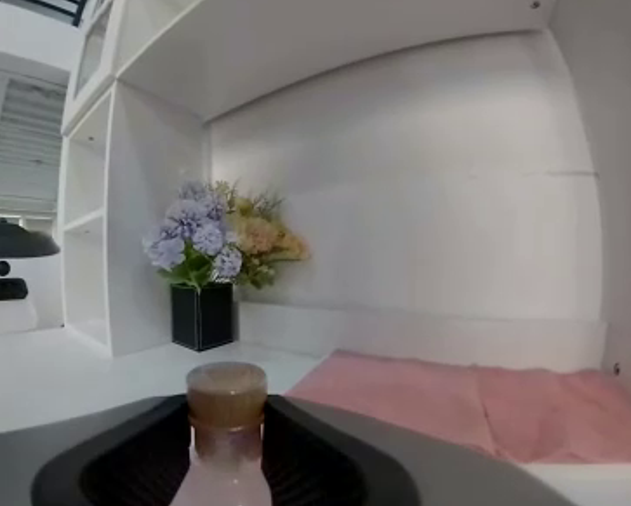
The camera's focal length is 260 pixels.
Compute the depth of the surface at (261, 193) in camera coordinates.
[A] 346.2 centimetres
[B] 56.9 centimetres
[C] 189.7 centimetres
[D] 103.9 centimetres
B
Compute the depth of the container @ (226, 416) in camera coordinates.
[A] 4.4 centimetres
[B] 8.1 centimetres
B
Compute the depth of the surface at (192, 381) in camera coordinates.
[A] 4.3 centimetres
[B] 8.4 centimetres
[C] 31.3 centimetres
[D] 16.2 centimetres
B
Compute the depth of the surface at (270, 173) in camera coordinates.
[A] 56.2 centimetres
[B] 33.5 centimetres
A
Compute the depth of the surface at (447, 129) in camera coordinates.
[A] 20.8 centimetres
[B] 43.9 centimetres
B
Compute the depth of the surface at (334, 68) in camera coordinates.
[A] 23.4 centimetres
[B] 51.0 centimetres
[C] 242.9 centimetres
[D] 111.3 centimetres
B
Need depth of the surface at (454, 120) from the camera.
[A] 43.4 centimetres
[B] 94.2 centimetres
A
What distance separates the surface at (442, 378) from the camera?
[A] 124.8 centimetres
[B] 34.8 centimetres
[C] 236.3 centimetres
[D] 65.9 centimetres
B
